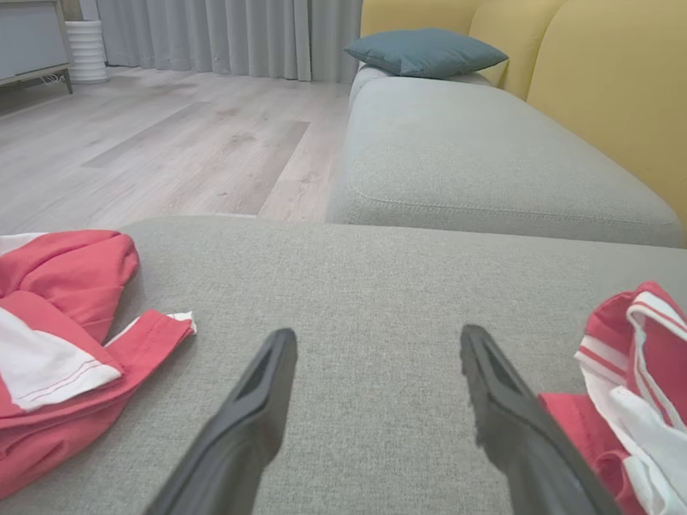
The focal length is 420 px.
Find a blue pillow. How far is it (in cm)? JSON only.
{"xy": [422, 52], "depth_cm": 151.7}
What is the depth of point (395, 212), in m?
0.604
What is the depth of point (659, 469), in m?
0.174
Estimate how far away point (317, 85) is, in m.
3.229
